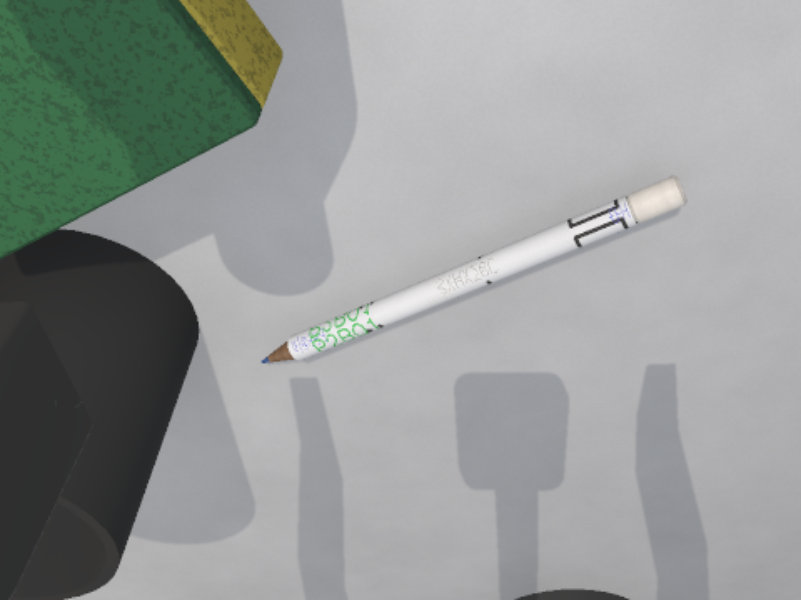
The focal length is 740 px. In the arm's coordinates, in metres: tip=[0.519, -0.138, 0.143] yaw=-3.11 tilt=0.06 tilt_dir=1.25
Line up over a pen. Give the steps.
Pen: at (488, 269)
Where the gripper would land: (450, 21)
Offset right in the picture ≈ 0.008 m
Offset up in the picture ≈ -0.072 m
Picture right, in the arm's axes = (cos(yaw), sin(yaw)) = (cos(-3.11), sin(-3.11)) = (-1.000, -0.032)
Picture up, in the arm's axes = (-sin(yaw), cos(yaw)) = (0.032, -1.000)
Move = offset right * picture right + offset up * picture up = 0.008 * (-1.000, -0.032) + (-0.072) * (0.032, -1.000) = (-0.010, 0.072) m
Target = tip + move = (0.519, -0.138) + (-0.010, 0.072) = (0.509, -0.066) m
Distance to move = sqrt((-0.010)^2 + 0.072^2) = 0.073 m
Lined up before moving (within 0.02 m)? 0.073 >= 0.02, so no
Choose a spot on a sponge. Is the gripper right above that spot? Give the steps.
Sponge: at (74, 105)
Where the gripper would land: (450, 21)
Offset right in the picture ≈ -0.080 m
Offset up in the picture ≈ 0.000 m
Picture right, in the arm's axes = (cos(yaw), sin(yaw)) = (cos(-3.11), sin(-3.11)) = (-1.000, -0.032)
Picture up, in the arm's axes = (-sin(yaw), cos(yaw)) = (0.032, -1.000)
Move = offset right * picture right + offset up * picture up = -0.080 * (-1.000, -0.032) + 0.000 * (0.032, -1.000) = (0.080, 0.003) m
Target = tip + move = (0.519, -0.138) + (0.080, 0.003) = (0.599, -0.135) m
Distance to move = sqrt(0.080^2 + 0.003^2) = 0.080 m
Lined up (within 0.02 m)? 0.080 >= 0.02, so no
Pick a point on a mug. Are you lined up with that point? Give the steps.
Mug: at (114, 369)
Where the gripper would land: (450, 21)
Offset right in the picture ≈ -0.095 m
Offset up in the picture ≈ -0.075 m
Picture right, in the arm's axes = (cos(yaw), sin(yaw)) = (cos(-3.11), sin(-3.11)) = (-1.000, -0.032)
Picture up, in the arm's axes = (-sin(yaw), cos(yaw)) = (0.032, -1.000)
Move = offset right * picture right + offset up * picture up = -0.095 * (-1.000, -0.032) + (-0.075) * (0.032, -1.000) = (0.093, 0.078) m
Target = tip + move = (0.519, -0.138) + (0.093, 0.078) = (0.612, -0.060) m
Distance to move = sqrt(0.093^2 + 0.078^2) = 0.121 m
Lined up (within 0.02 m)? 0.121 >= 0.02, so no
